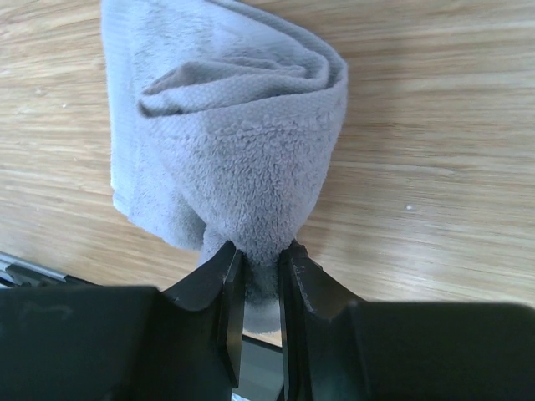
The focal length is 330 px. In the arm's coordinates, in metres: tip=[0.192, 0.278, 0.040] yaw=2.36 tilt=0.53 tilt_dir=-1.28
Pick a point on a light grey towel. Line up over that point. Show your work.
Light grey towel: pixel (227, 95)
Spot straight below the gripper: (287, 207)
Error right in the picture ≈ -0.006 m
Error up in the picture ≈ 0.069 m
Picture right, in the arm's axes = (cos(yaw), sin(yaw)) = (cos(2.36), sin(2.36)) = (-0.710, 0.704)
Picture up, in the arm's axes = (-sin(yaw), cos(yaw)) = (-0.704, -0.710)
Move = error right × picture right + error up × picture up = -0.006 × (-0.710, 0.704) + 0.069 × (-0.704, -0.710) = (-0.044, -0.053) m
Target = tip + move = (0.192, 0.278) + (-0.044, -0.053) = (0.148, 0.225) m
Length of the move = √((-0.044)² + (-0.053)²) = 0.069 m
Lined up before the move (within 0.02 m)? 0.069 ≥ 0.02, so no
